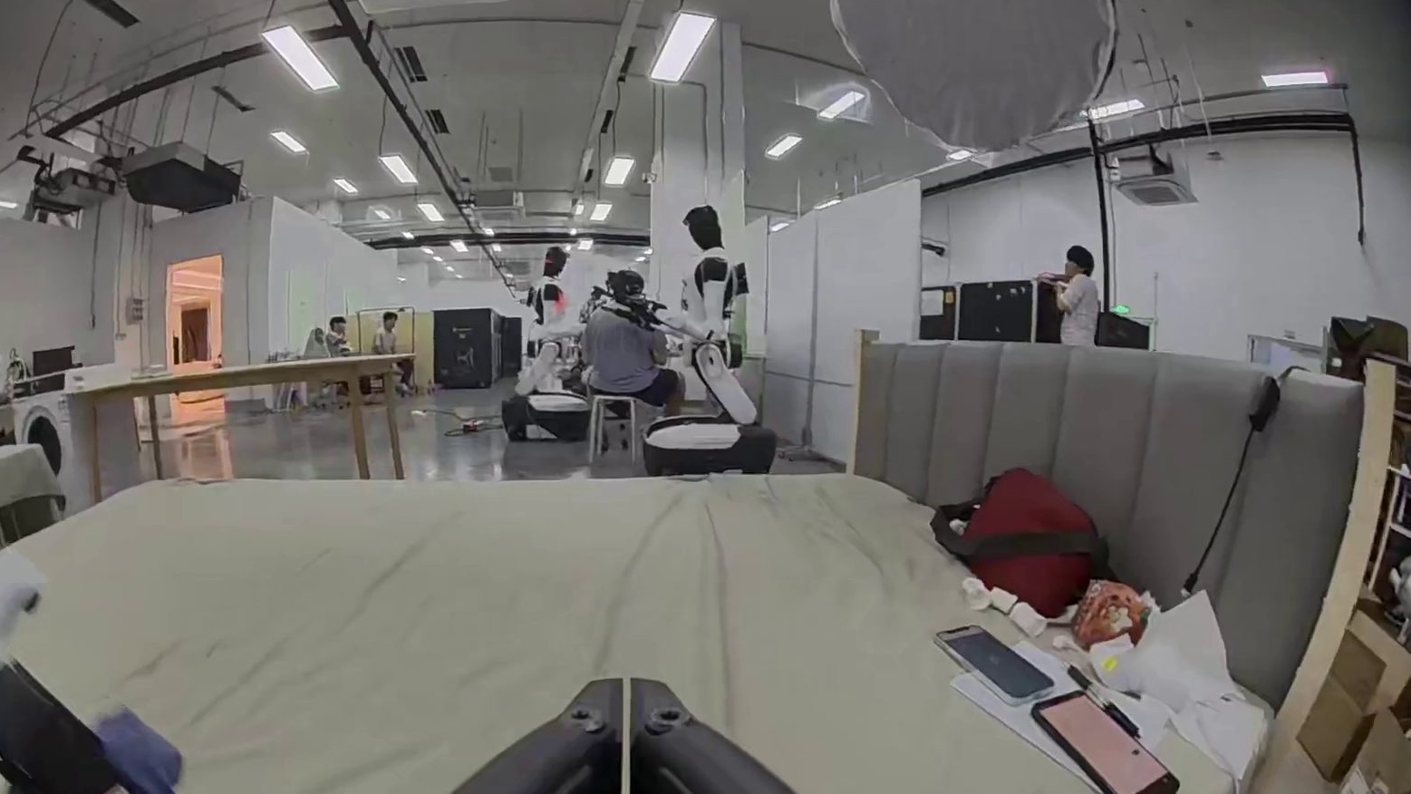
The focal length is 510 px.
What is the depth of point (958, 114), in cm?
92.3
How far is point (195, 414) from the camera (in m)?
5.437
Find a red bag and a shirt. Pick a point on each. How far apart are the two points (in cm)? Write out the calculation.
Red bag: at (1031, 541), depth ≈ 53.2 cm
Shirt: at (621, 348), depth ≈ 305.7 cm
Difference across the image ≈ 99.7 cm
Depth difference = 305.7 − 53.2 = 252.5 cm
Distance = √(difference across the image² + depth difference²) = √(99.7² + 252.5²) = 271.5 cm
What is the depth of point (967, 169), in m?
5.923
